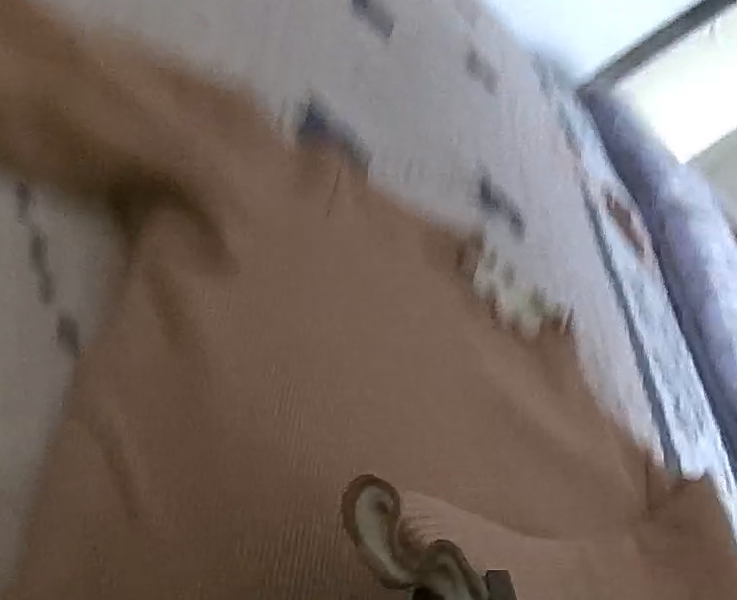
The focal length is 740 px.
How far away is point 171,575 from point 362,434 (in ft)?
0.32

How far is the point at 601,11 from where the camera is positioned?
1635 millimetres

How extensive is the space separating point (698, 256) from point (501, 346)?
0.64 metres

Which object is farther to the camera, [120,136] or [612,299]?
[612,299]

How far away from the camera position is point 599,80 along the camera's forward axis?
1748 millimetres

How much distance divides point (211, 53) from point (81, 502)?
25.4 centimetres

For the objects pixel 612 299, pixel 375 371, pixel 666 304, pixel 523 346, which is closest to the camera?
pixel 375 371

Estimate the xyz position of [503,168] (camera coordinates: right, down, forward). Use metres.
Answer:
(0.114, -0.115, 0.627)

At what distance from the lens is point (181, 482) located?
17.6cm

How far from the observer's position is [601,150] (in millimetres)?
1135

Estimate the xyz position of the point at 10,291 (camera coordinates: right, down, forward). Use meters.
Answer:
(-0.094, -0.005, 0.178)

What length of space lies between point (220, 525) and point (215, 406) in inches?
1.35

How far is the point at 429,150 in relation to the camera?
514mm

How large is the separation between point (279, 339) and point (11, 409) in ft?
0.32

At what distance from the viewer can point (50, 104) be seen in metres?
0.20

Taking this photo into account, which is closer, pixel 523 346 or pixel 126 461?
pixel 126 461

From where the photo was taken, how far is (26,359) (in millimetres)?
170

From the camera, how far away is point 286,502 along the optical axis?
19.6 cm

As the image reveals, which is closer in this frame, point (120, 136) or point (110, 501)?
point (110, 501)

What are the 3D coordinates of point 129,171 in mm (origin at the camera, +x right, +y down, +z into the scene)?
(-72, -40, 213)

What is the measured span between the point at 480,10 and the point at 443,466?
935 millimetres

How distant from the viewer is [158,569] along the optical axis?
0.16 meters

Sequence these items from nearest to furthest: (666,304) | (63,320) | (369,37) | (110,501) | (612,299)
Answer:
(110,501) < (63,320) < (369,37) < (612,299) < (666,304)
